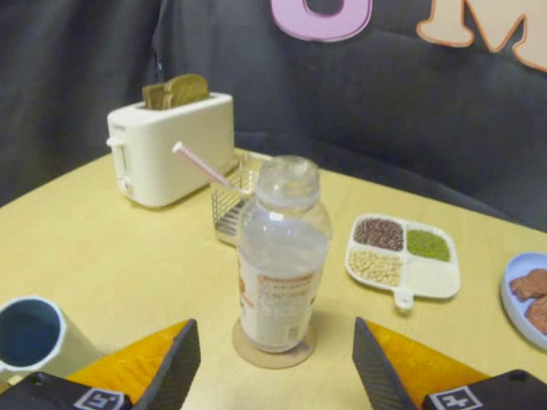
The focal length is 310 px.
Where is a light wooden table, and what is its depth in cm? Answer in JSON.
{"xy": [100, 253], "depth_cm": 37.5}
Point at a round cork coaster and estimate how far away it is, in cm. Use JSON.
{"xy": [273, 359], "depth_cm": 25.6}
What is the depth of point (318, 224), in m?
0.177
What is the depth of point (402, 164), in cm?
67.0
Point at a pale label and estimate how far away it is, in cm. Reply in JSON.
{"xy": [281, 307], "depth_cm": 20.3}
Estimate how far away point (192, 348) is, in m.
0.128
